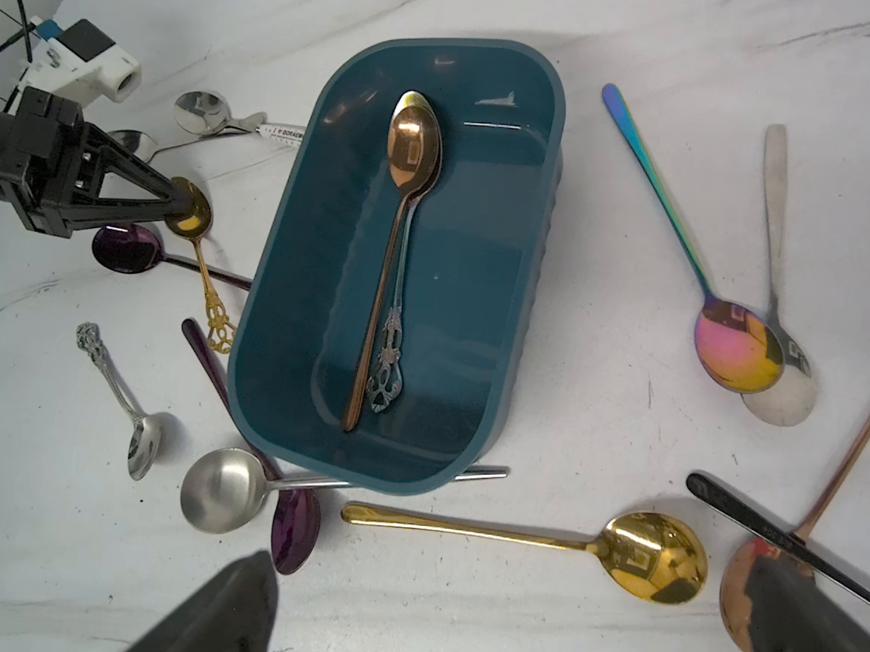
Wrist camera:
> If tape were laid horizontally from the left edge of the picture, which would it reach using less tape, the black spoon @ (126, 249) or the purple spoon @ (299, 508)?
the black spoon
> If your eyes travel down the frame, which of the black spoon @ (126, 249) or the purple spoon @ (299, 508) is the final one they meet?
the purple spoon
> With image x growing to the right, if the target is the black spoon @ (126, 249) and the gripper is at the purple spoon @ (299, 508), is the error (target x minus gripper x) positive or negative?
negative
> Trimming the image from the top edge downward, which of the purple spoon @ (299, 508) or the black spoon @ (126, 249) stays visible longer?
the purple spoon
